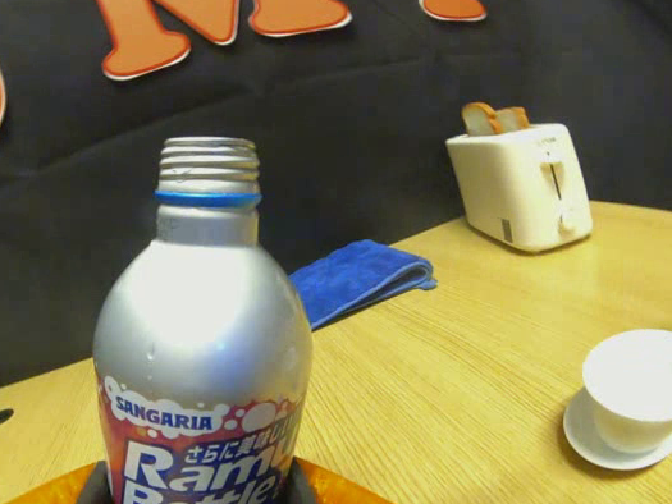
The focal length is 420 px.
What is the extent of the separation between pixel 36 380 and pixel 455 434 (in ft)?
1.80

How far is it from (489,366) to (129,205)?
1.517 feet

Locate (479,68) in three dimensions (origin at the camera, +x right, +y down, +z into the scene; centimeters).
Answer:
(25.7, -32.8, 57.2)

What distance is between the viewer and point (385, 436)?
239mm

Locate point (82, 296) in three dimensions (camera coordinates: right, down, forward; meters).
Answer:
(-0.348, 0.065, 0.485)

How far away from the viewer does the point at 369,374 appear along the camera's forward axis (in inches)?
12.71

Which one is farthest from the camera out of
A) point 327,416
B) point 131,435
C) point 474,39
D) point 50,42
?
point 474,39

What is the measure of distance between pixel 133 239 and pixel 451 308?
15.95 inches

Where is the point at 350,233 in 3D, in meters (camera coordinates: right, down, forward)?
(0.022, -0.032, 0.621)

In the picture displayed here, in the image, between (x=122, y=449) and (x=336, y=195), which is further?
(x=336, y=195)

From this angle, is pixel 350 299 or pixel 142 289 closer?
pixel 142 289

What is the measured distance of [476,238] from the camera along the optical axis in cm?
60.7

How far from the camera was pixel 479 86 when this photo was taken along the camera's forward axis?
586mm

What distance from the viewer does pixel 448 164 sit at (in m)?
0.65

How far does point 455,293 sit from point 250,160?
1.270ft

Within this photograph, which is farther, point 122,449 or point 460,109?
point 460,109

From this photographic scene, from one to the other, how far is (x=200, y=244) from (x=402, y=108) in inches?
22.78

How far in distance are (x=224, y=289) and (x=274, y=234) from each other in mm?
486

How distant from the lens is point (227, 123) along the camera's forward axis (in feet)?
1.65

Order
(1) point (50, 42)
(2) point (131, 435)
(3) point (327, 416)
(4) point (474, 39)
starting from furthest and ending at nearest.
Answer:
1. (4) point (474, 39)
2. (1) point (50, 42)
3. (3) point (327, 416)
4. (2) point (131, 435)

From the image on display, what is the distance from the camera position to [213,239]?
0.09 metres

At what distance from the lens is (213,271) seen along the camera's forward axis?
90mm

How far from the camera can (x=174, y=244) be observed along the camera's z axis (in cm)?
9.1
